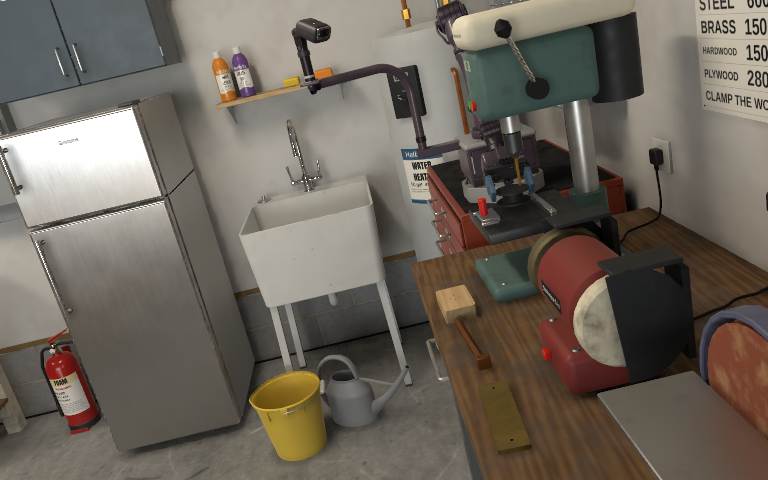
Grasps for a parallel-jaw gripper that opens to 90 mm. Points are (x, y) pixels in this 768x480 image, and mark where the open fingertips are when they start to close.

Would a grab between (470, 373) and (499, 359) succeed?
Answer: Yes

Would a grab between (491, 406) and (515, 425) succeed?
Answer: No

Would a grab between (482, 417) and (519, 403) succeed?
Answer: Yes

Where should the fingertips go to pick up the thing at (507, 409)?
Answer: [[481, 420], [524, 411]]

